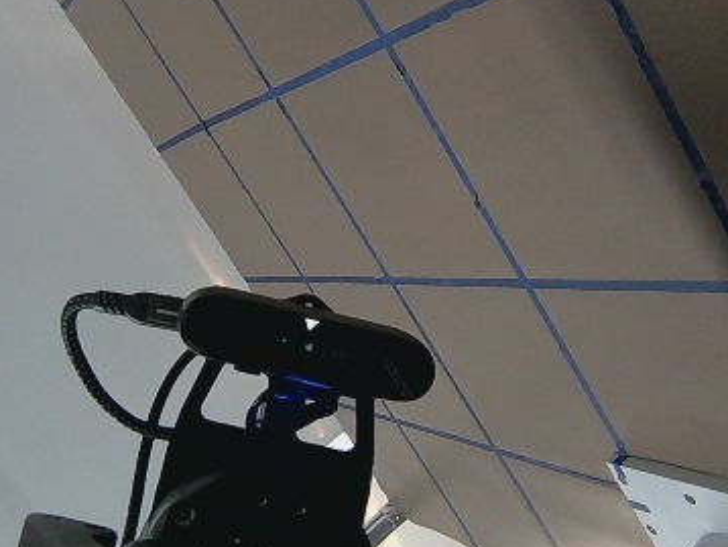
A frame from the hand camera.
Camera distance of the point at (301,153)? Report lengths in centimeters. 99.8
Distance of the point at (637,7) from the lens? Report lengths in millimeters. 540
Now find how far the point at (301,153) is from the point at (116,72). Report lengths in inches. 17.2
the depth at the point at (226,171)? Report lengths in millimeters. 1201
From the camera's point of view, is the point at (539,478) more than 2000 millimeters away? no
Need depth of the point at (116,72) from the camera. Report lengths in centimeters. 129.7
